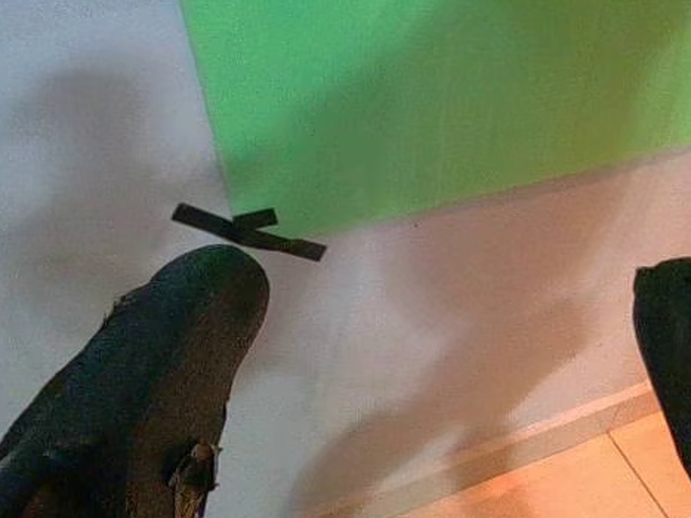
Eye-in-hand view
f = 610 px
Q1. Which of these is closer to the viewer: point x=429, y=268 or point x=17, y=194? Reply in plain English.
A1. The closer one is point x=17, y=194.

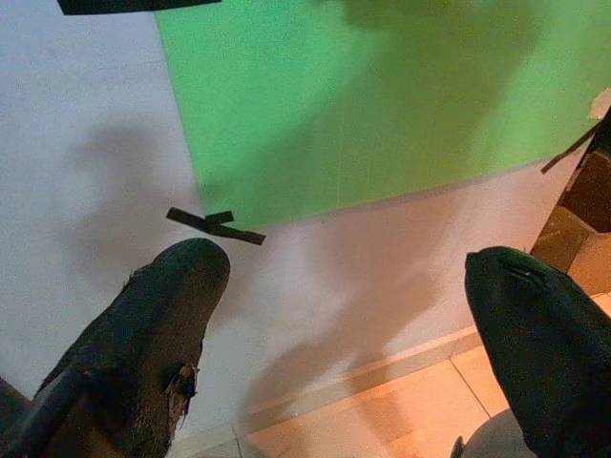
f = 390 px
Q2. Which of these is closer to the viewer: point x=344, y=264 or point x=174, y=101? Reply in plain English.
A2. The closer one is point x=174, y=101.

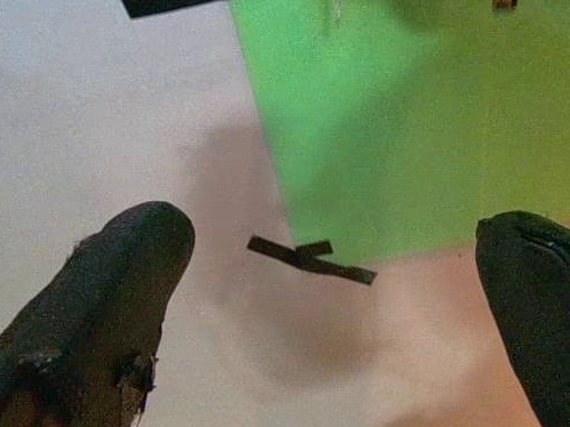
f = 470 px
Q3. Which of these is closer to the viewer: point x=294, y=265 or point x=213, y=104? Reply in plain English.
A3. The closer one is point x=213, y=104.

